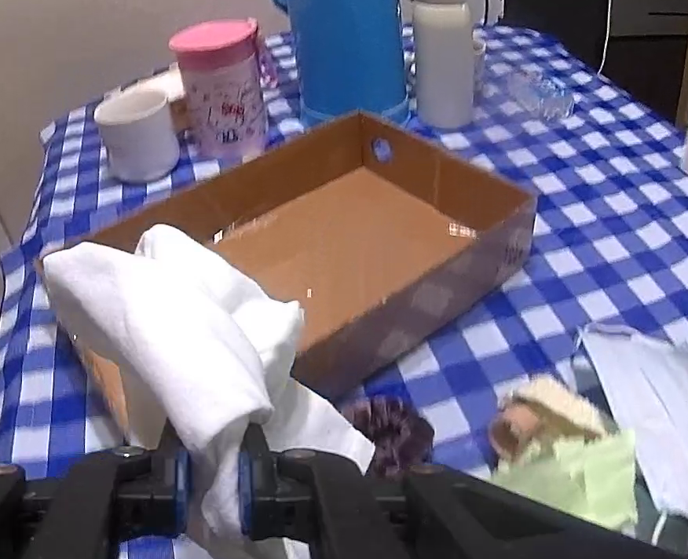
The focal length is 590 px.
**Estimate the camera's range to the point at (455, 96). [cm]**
63.5

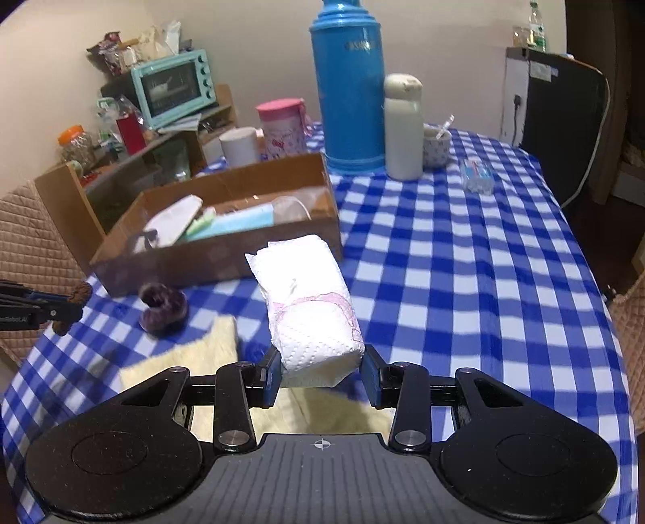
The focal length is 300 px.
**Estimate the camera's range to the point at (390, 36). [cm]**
85.9

